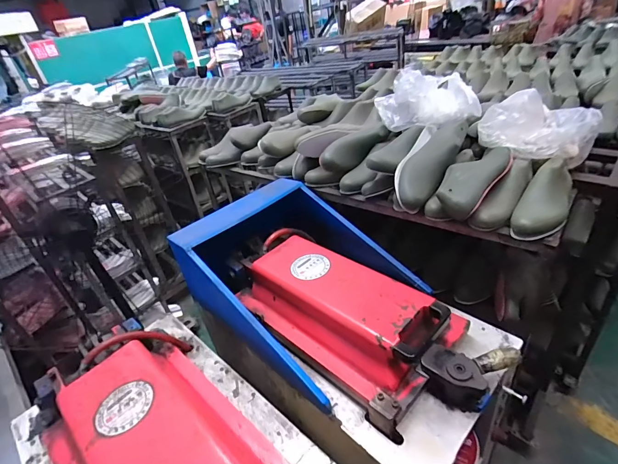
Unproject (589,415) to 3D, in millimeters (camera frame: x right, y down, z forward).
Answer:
(1141, 747, 1433)

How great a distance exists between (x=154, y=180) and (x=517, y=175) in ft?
5.790

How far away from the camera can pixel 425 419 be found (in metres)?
0.655

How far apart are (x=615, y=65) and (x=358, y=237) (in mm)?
1473

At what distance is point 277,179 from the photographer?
3.644ft

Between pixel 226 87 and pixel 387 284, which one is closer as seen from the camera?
pixel 387 284

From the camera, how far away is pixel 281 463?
583mm

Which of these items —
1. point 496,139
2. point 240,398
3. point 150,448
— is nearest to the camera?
point 150,448

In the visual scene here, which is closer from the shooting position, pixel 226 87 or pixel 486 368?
pixel 486 368

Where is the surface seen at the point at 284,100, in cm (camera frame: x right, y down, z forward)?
(-18.3, -97.4, 261.5)

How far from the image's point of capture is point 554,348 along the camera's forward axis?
1.441 m

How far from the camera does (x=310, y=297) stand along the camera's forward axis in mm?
777

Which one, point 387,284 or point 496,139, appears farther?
point 496,139

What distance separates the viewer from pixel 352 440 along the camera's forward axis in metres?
0.643

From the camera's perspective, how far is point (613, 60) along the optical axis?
61.09 inches

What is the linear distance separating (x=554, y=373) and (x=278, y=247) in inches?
52.55

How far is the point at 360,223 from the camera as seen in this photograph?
4.001ft

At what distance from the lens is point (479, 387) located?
62.2 cm

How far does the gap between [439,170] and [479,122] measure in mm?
207

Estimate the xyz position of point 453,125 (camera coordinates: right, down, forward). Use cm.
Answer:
(36.8, -27.2, 89.7)

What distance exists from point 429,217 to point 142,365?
2.243 feet

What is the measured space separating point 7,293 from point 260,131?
1240 mm

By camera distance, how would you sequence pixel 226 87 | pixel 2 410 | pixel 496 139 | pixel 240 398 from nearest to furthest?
1. pixel 240 398
2. pixel 496 139
3. pixel 2 410
4. pixel 226 87
